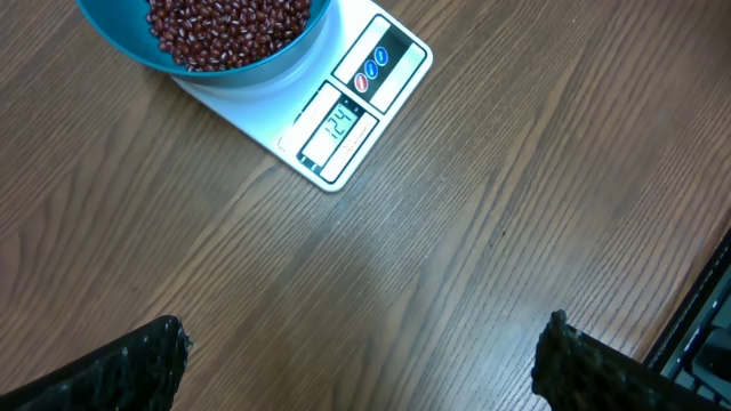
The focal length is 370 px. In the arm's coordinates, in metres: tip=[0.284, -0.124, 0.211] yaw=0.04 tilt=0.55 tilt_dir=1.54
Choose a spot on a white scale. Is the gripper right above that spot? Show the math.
White scale: at (344, 119)
Spot straight below the gripper: (355, 271)
Gap right in the picture ≈ -0.010 m
Gap up in the picture ≈ 0.125 m
Picture right, in the arm's axes = (cos(yaw), sin(yaw)) = (cos(0.04), sin(0.04)) = (0.999, 0.040)
Picture up, in the arm's axes = (-sin(yaw), cos(yaw)) = (-0.040, 0.999)
Move = gap right × picture right + gap up × picture up = -0.010 × (0.999, 0.040) + 0.125 × (-0.040, 0.999) = (-0.015, 0.124) m
Goal = tip + move = (0.284, -0.124) + (-0.015, 0.124) = (0.269, 0.000) m
Distance to move = √((-0.015)² + 0.124²) = 0.125 m
Lined up (within 0.02 m)? 0.125 ≥ 0.02, so no
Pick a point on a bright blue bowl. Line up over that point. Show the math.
Bright blue bowl: at (120, 47)
Spot straight below the gripper: (355, 271)
Gap right in the picture ≈ -0.139 m
Gap up in the picture ≈ 0.137 m
Picture right, in the arm's axes = (cos(yaw), sin(yaw)) = (cos(0.04), sin(0.04)) = (0.999, 0.040)
Picture up, in the arm's axes = (-sin(yaw), cos(yaw)) = (-0.040, 0.999)
Move = gap right × picture right + gap up × picture up = -0.139 × (0.999, 0.040) + 0.137 × (-0.040, 0.999) = (-0.144, 0.131) m
Goal = tip + move = (0.284, -0.124) + (-0.144, 0.131) = (0.140, 0.007) m
Distance to move = √((-0.144)² + 0.131²) = 0.195 m
Lined up before moving (within 0.02 m)? 0.195 ≥ 0.02, so no
